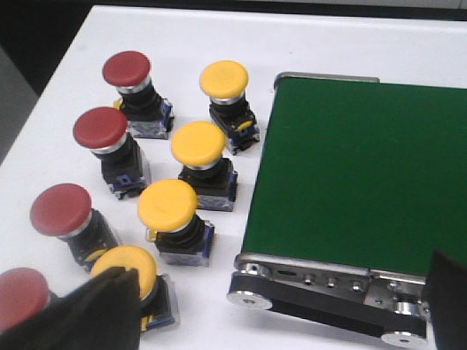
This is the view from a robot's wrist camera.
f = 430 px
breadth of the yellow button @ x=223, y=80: 1.5 in
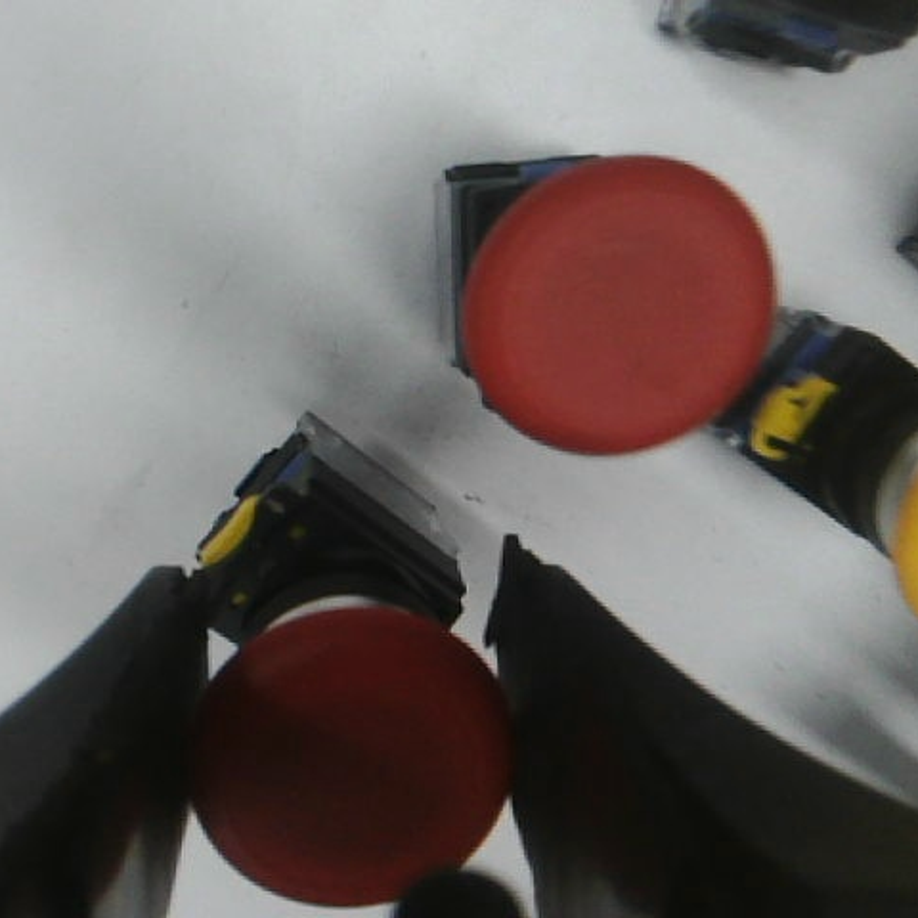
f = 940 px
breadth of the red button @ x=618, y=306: 1.5 in
